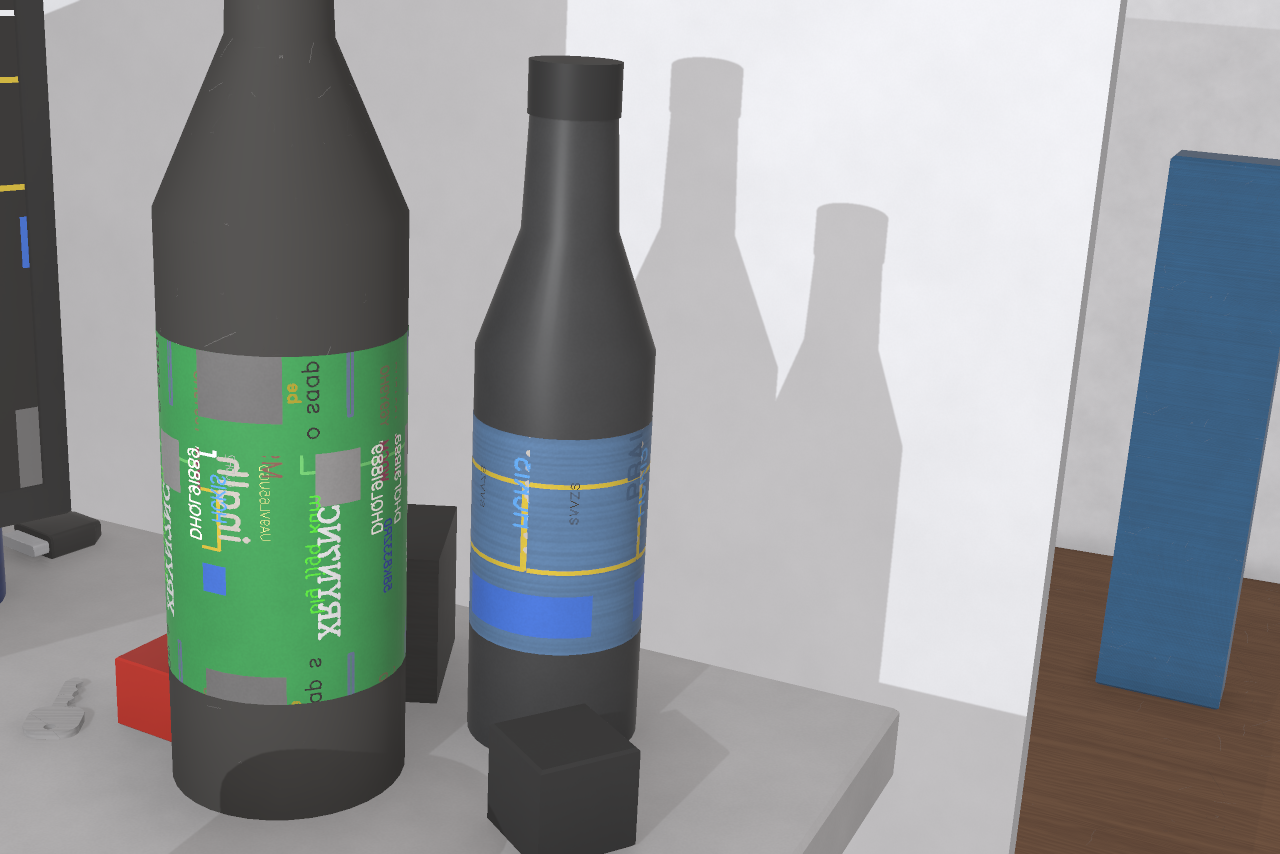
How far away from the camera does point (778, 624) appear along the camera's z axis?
2.951 feet

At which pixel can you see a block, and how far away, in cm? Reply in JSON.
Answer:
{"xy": [563, 783], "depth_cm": 49.4}

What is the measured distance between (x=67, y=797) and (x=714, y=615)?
1.465 ft

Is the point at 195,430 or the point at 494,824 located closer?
the point at 195,430

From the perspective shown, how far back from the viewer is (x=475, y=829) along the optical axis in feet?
1.71

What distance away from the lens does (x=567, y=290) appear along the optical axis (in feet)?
1.72

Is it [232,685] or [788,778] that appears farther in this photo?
[788,778]

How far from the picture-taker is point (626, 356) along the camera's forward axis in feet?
1.74

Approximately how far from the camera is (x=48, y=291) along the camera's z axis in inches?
19.69

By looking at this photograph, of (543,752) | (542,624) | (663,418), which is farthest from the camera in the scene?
(663,418)

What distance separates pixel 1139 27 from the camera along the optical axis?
8.158ft

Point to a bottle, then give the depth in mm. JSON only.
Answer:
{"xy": [562, 427], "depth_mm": 529}

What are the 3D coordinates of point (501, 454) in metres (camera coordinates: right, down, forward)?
(-0.045, 0.009, 0.538)

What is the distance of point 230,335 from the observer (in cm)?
47.5

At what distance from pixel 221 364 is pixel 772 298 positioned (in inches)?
16.63

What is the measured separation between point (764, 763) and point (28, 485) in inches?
10.13

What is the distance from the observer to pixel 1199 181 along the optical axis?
203.0 centimetres

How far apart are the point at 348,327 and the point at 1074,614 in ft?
7.03

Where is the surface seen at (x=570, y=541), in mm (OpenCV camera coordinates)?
(-23, 37, 541)
